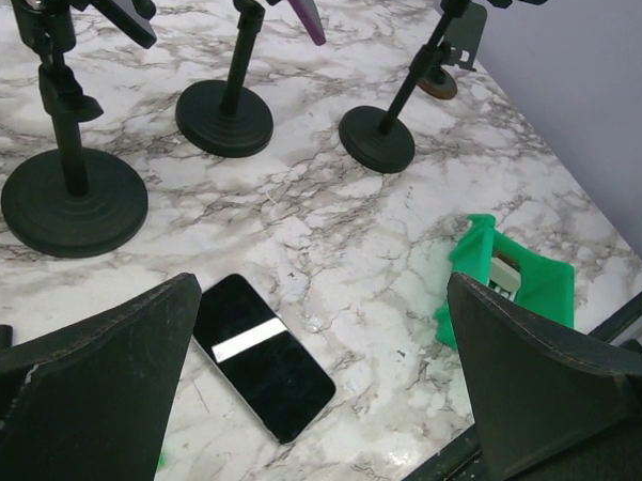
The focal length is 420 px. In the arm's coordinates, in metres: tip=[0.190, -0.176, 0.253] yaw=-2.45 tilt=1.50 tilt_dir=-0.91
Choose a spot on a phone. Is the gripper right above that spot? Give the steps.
Phone: pixel (243, 336)
Spot straight below the gripper: (217, 417)
Offset right in the picture ≈ 0.010 m
Offset up in the picture ≈ 0.066 m
Picture right, in the arm's axes = (cos(yaw), sin(yaw)) = (cos(-2.45), sin(-2.45)) = (-0.770, -0.638)
Picture up, in the arm's axes = (-sin(yaw), cos(yaw)) = (0.638, -0.770)
Move = offset right × picture right + offset up × picture up = 0.010 × (-0.770, -0.638) + 0.066 × (0.638, -0.770) = (0.034, -0.057) m
Goal = tip + move = (0.190, -0.176) + (0.034, -0.057) = (0.224, -0.233) m
Distance to move = √(0.034² + (-0.057)²) = 0.066 m
Lined up (within 0.02 m)? 0.066 ≥ 0.02, so no
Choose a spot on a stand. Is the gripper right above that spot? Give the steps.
Stand: pixel (74, 200)
Spot straight below the gripper: (217, 417)
Offset right in the picture ≈ -0.152 m
Offset up in the picture ≈ 0.158 m
Picture right, in the arm's axes = (cos(yaw), sin(yaw)) = (cos(-2.45), sin(-2.45)) = (-0.770, -0.638)
Picture up, in the arm's axes = (-sin(yaw), cos(yaw)) = (0.638, -0.770)
Move = offset right × picture right + offset up × picture up = -0.152 × (-0.770, -0.638) + 0.158 × (0.638, -0.770) = (0.218, -0.025) m
Goal = tip + move = (0.190, -0.176) + (0.218, -0.025) = (0.408, -0.201) m
Distance to move = √(0.218² + (-0.025)²) = 0.219 m
Lined up (within 0.02 m)? 0.219 ≥ 0.02, so no
